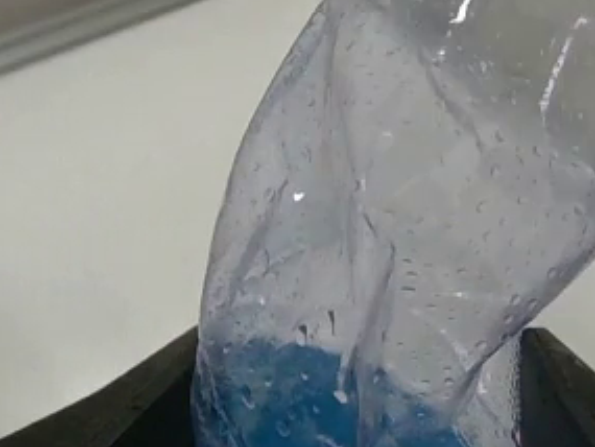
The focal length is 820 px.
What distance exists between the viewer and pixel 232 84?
740 millimetres

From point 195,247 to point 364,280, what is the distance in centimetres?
53.3

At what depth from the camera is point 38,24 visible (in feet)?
2.657

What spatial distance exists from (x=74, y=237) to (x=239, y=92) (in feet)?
0.637

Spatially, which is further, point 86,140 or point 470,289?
point 86,140

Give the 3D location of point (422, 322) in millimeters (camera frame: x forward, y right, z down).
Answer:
(110, 17, 13)

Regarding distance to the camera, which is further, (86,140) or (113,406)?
(86,140)

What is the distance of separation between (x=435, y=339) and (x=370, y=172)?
0.024 meters

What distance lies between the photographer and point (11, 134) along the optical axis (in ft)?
2.318

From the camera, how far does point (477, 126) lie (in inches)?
4.25

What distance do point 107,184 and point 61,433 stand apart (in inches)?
23.29

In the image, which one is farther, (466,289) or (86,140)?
(86,140)

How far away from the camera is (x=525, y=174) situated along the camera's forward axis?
0.108 meters

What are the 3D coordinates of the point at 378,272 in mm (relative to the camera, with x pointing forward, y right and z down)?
(109, 11, 7)

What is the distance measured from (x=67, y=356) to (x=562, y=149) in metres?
0.522

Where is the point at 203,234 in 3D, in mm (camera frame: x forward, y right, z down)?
(642, -70, 9)

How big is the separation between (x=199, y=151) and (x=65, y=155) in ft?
0.350

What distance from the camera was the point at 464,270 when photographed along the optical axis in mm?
109

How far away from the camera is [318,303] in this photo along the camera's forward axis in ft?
0.364

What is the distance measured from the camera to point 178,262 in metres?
0.627

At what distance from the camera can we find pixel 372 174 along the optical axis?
4.34 inches
